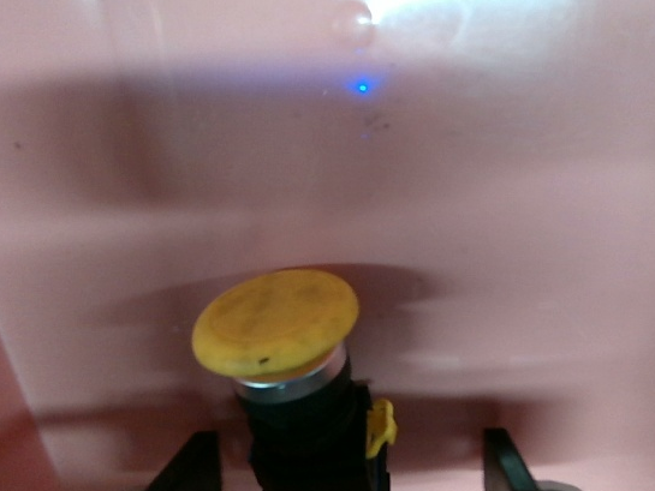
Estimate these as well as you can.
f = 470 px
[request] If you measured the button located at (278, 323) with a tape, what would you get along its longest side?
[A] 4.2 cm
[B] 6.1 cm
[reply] A
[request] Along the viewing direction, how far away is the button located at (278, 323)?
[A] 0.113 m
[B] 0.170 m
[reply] A
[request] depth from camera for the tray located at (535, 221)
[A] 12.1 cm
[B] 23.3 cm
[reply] A
